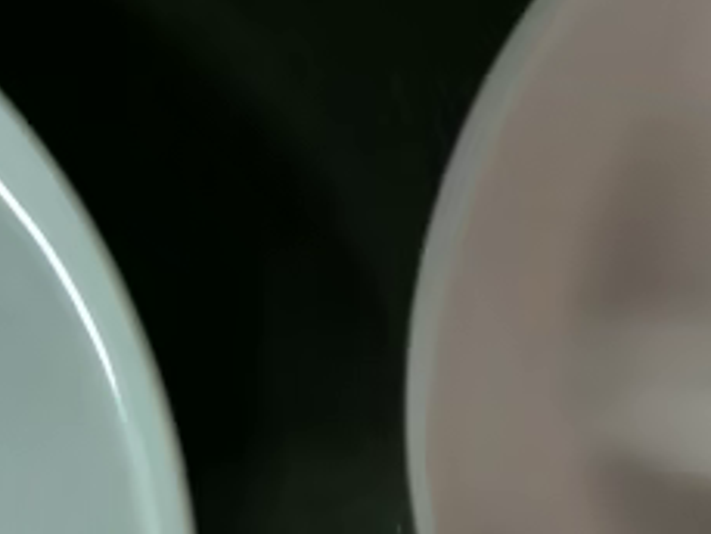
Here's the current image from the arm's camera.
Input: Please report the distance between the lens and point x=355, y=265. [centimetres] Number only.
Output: 13.9
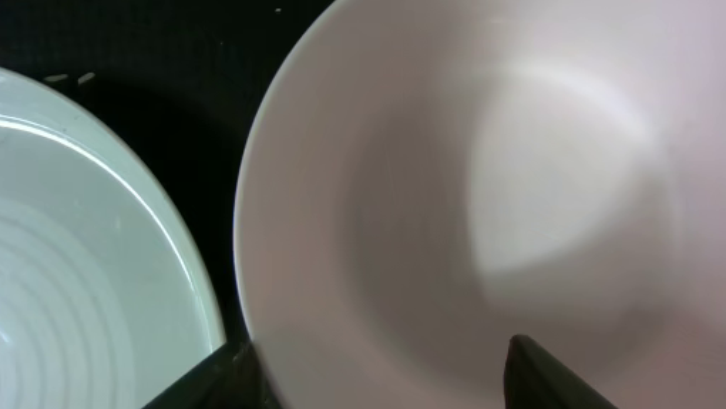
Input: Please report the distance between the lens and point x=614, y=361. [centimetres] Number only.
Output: 12.1
